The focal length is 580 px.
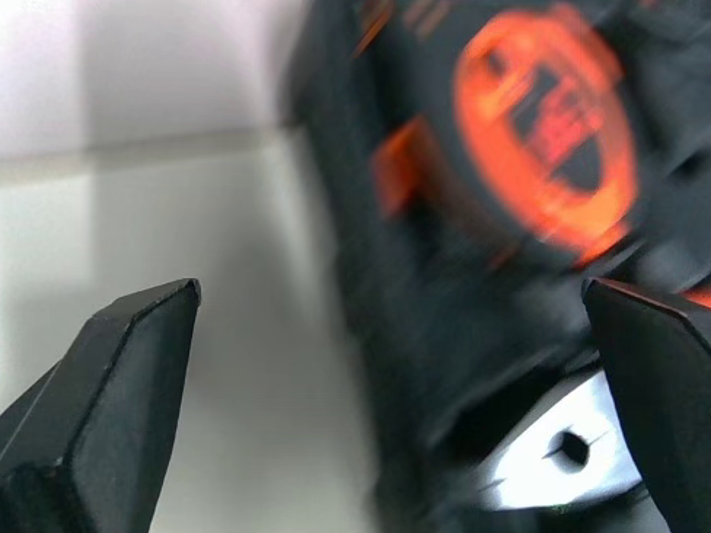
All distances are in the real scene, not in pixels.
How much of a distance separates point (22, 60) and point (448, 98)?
0.260 ft

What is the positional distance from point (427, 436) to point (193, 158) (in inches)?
3.00

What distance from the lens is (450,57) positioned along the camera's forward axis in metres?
0.108

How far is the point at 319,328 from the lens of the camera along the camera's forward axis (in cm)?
11.5

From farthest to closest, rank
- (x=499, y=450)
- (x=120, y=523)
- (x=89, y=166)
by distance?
1. (x=89, y=166)
2. (x=499, y=450)
3. (x=120, y=523)

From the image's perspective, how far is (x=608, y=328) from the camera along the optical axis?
94 mm

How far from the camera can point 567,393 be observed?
9.6 cm

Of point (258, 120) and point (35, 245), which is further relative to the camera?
point (258, 120)

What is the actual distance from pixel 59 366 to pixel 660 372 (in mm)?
79

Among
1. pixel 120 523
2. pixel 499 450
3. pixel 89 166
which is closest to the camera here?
pixel 120 523

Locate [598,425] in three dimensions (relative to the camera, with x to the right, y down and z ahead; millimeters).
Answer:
(41, 27, 97)

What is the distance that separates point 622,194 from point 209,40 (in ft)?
0.298

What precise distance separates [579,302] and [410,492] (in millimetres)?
45

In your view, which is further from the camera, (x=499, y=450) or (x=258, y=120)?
(x=258, y=120)

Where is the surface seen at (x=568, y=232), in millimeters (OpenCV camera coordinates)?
(39, -6, 105)

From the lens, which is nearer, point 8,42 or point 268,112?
point 8,42

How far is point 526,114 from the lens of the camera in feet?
0.356

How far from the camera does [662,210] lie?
11.6 centimetres

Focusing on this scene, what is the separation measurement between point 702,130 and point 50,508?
0.137 m

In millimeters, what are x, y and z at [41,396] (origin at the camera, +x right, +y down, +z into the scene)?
(-37, 15, 66)

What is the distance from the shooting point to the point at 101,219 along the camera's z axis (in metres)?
0.112

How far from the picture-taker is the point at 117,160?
11.8 centimetres

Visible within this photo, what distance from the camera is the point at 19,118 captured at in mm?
108
